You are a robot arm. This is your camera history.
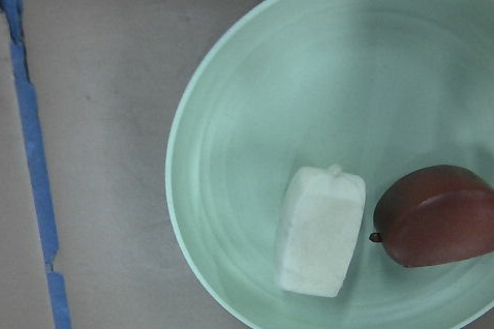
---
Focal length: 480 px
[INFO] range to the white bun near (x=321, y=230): 0.222 meters
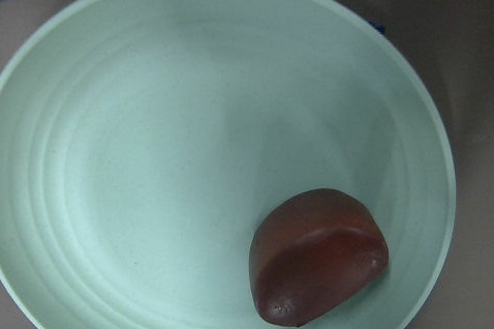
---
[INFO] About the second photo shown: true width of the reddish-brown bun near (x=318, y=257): 0.060 meters
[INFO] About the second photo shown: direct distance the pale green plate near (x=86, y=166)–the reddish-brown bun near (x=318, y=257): 0.111 meters
